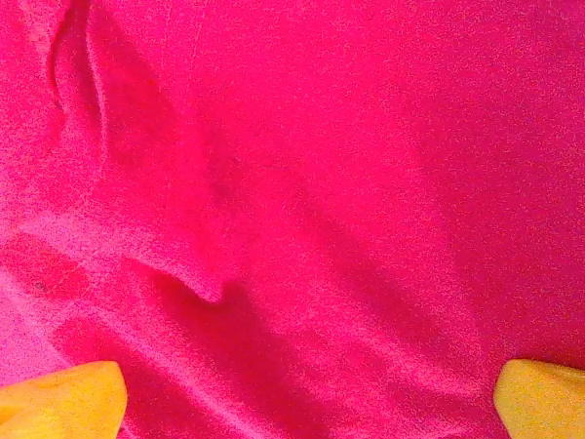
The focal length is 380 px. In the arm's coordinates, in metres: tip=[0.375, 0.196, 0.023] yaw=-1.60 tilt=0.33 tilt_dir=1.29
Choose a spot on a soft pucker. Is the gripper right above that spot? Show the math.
Soft pucker: at (210, 287)
Spot straight below the gripper: (325, 352)
Error right in the picture ≈ -0.031 m
Error up in the picture ≈ 0.017 m
Picture right, in the arm's axes = (cos(yaw), sin(yaw)) = (cos(-1.60), sin(-1.60)) = (-0.029, -1.000)
Picture up, in the arm's axes = (-sin(yaw), cos(yaw)) = (1.000, -0.029)
Move = error right · picture right + error up · picture up = -0.031 · (-0.029, -1.000) + 0.017 · (1.000, -0.029) = (0.018, 0.031) m
Goal = tip + move = (0.375, 0.196) + (0.018, 0.031) = (0.393, 0.227) m
Distance to move = √(0.018² + 0.031²) = 0.036 m
Lined up (within 0.02 m)? 0.036 ≥ 0.02, so no
